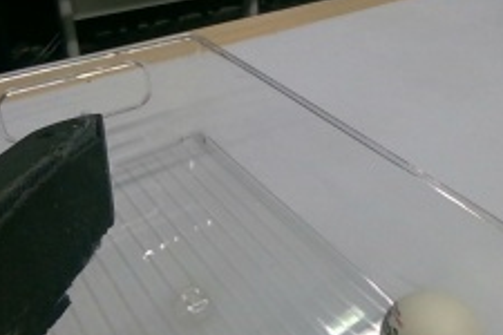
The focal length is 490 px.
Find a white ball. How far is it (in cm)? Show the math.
Pixel: (430, 331)
Edges: (383, 329), (479, 329)
Size in pixels = 479 − 383 = 96 px
Actual size ≈ 3.8 cm
Depth = focal length × actual size / size in pixels = 490 × 3.8 / 96 = 19.4 cm
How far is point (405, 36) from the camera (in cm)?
54.3
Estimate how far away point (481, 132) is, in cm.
38.5
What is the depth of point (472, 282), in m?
0.256
